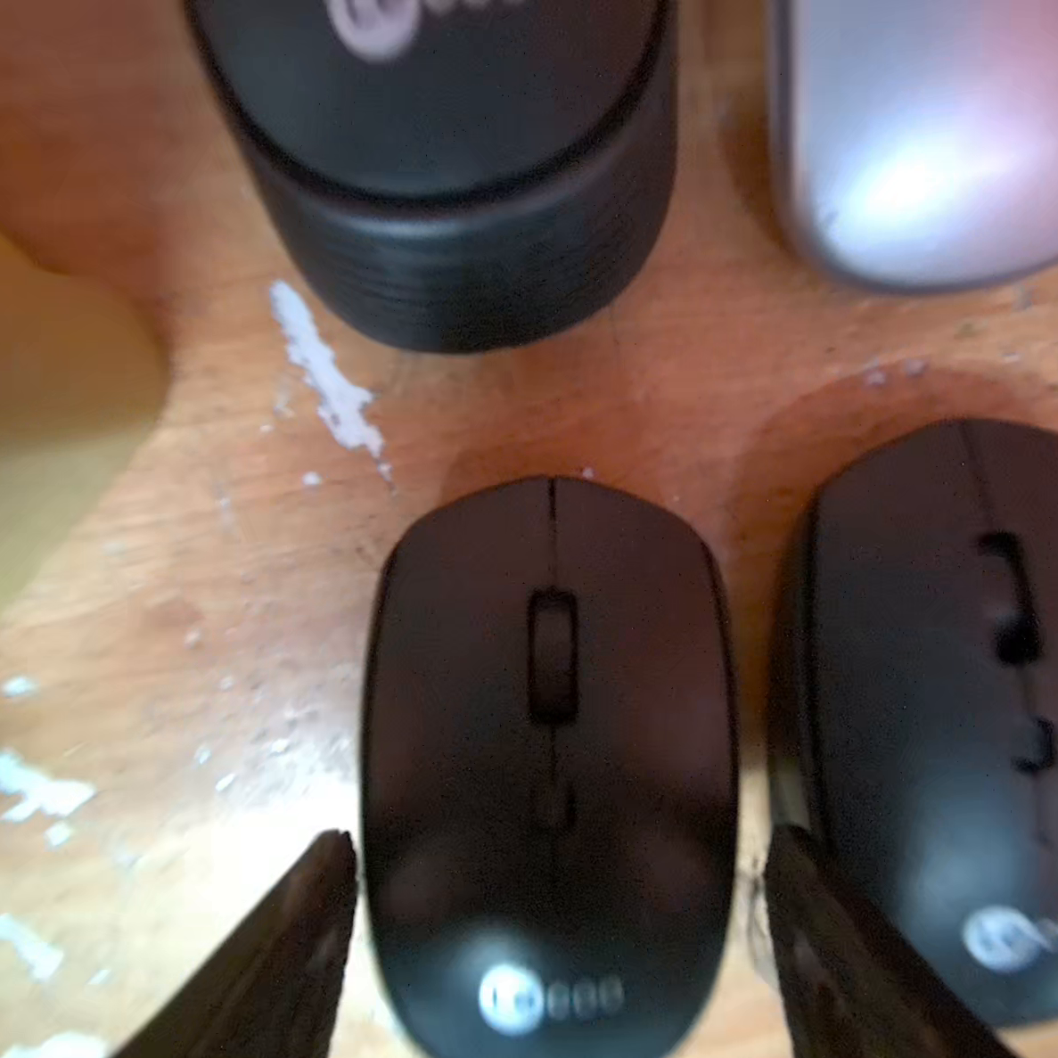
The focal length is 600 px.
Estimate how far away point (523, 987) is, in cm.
8.1
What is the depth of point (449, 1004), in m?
0.081
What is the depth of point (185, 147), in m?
0.092
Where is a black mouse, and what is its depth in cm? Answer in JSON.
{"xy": [550, 715], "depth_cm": 8.3}
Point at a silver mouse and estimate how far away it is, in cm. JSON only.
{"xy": [971, 124], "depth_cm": 7.7}
